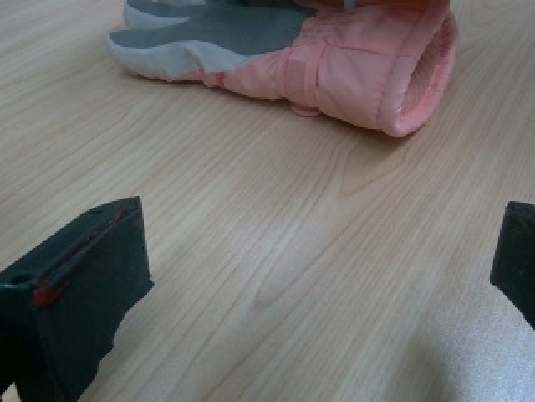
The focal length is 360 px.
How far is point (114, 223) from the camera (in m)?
0.074
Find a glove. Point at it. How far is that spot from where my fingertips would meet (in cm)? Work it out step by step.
Where the fingertips would meet: pixel (318, 222), depth ≈ 11.2 cm
Glove: pixel (358, 64), depth ≈ 15.3 cm
Ahead = object depth − fingertip depth = 15.3 − 11.2 = 4.1 cm
Right of the fingertips ≈ 2.1 cm
Down from the fingertips ≈ -6.4 cm
Total distance = √(ahead² + right² + down²) = √(4.1² + 2.1² + (-6.4)²) = 7.9 cm
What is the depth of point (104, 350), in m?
0.071
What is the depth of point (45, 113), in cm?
20.3
